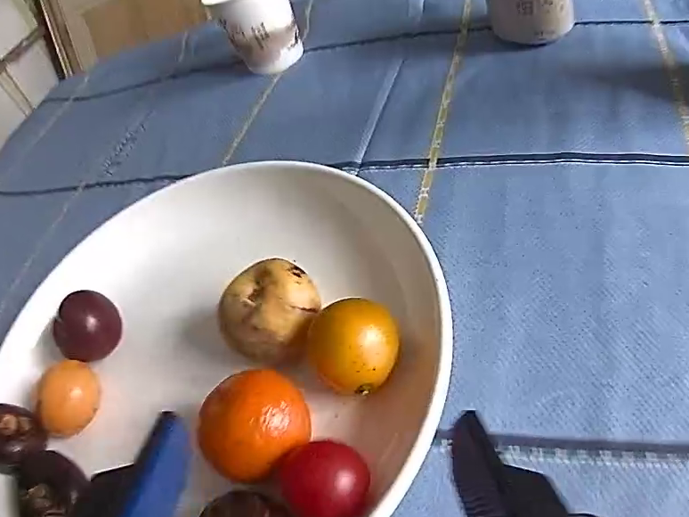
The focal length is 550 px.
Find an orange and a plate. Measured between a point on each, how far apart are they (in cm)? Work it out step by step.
Orange: pixel (256, 414), depth ≈ 19.4 cm
Plate: pixel (163, 257), depth ≈ 32.2 cm
Offset across the image ≈ 9.6 cm
Depth offset = 32.2 - 19.4 = 12.8 cm
Distance = sqrt(offset across the image^2 + depth offset^2) = sqrt(9.6^2 + 12.8^2) = 16.0 cm
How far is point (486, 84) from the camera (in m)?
0.34
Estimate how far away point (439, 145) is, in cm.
32.2
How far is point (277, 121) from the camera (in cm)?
40.1
